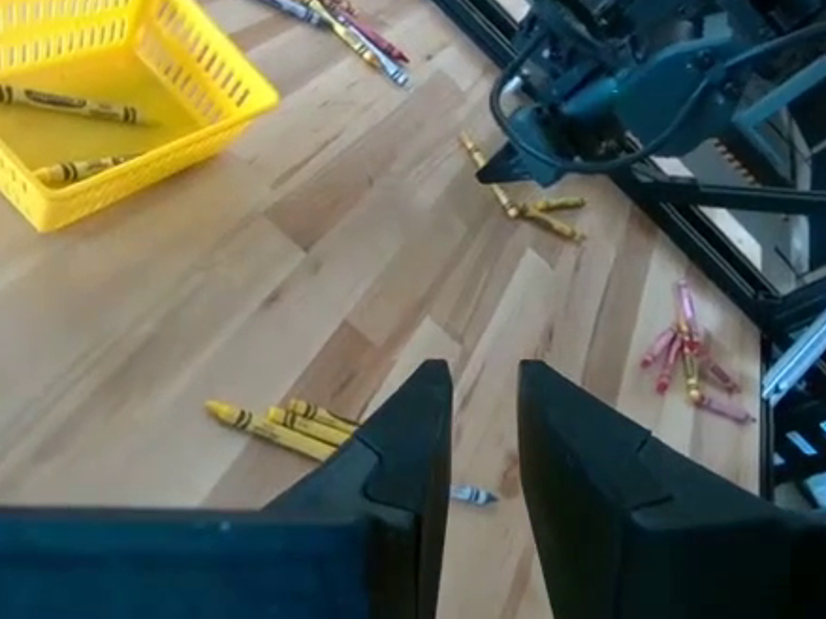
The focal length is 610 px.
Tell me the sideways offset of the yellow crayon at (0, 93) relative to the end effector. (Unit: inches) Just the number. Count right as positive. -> -9.3
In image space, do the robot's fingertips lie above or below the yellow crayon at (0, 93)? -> below
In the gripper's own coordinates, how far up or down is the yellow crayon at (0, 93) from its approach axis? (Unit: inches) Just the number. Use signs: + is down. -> -1.7
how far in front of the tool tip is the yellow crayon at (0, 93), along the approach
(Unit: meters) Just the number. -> 0.232
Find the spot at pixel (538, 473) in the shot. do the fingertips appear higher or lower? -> higher
